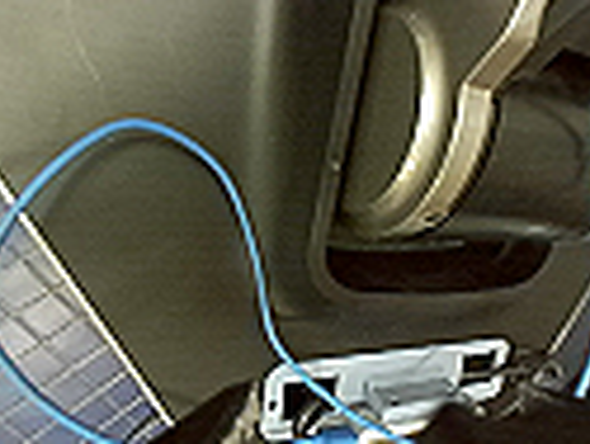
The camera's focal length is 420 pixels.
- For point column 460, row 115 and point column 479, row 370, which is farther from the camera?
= point column 479, row 370
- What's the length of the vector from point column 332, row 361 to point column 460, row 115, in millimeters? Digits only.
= 176
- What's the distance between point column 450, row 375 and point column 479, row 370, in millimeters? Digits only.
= 35
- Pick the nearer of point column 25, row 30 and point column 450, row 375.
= point column 25, row 30
